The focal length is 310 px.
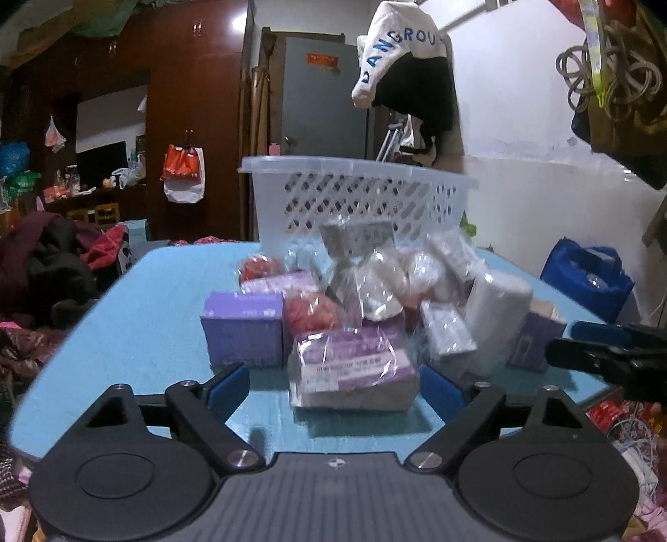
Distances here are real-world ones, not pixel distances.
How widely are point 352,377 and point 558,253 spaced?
2.470 feet

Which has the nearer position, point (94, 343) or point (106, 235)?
point (94, 343)

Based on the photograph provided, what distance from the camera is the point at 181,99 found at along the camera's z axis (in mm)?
1819

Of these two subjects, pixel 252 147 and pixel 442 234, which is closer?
pixel 442 234

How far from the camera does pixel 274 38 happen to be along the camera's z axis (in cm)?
211.6

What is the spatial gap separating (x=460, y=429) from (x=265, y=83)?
9.730 ft

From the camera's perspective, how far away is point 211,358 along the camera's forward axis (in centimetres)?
19.7

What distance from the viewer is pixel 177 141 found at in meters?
1.961

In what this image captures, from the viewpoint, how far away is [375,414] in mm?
172

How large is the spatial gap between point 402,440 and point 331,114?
2.770 m

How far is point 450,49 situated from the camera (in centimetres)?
107.6

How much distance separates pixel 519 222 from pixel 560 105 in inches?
17.26

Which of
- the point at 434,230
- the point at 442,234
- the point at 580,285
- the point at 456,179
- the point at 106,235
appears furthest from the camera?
the point at 106,235

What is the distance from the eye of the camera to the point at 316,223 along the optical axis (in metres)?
0.341

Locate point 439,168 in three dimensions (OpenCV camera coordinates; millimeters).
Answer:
(525, -631, 1384)

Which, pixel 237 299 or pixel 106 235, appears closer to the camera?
pixel 237 299

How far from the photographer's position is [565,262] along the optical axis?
0.620 meters

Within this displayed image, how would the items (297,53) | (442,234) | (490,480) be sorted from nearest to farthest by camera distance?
(490,480), (442,234), (297,53)

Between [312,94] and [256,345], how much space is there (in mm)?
2714

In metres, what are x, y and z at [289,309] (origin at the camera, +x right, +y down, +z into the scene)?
(-0.030, 0.009, 0.210)

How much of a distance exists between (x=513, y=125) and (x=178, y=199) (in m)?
2.204

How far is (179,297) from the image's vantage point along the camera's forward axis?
28.4 centimetres

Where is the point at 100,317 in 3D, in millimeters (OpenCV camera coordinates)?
(-223, 21, 236)
